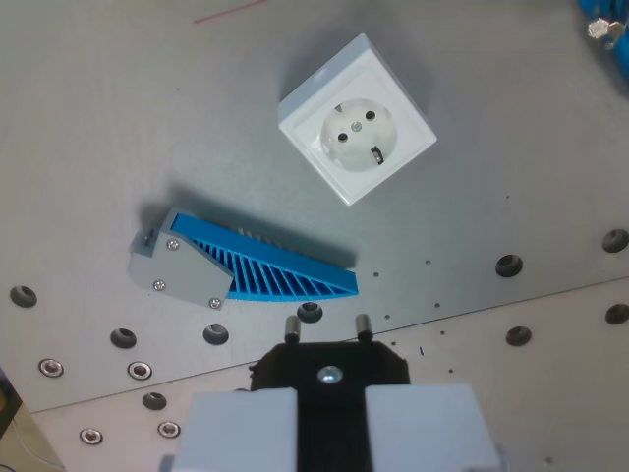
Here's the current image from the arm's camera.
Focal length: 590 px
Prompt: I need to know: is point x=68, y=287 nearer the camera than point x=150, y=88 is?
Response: no

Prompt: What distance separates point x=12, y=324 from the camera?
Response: 41.9 centimeters

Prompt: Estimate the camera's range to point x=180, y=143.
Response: 36.1 centimeters

